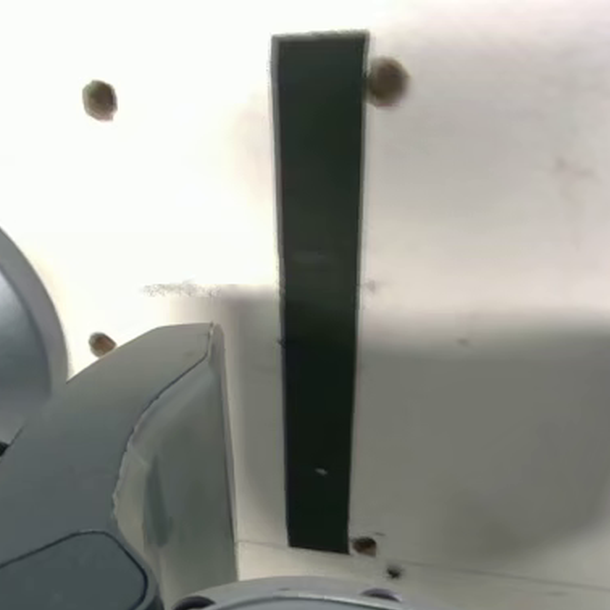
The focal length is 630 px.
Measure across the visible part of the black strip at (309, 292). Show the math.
Actual span ≈ 1.9 cm
Edge pixels: (283, 292), (357, 292)
Apparent span = 357 - 283 = 74 px
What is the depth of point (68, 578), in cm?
7.2
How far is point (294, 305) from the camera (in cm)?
16.3
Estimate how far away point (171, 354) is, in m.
0.112
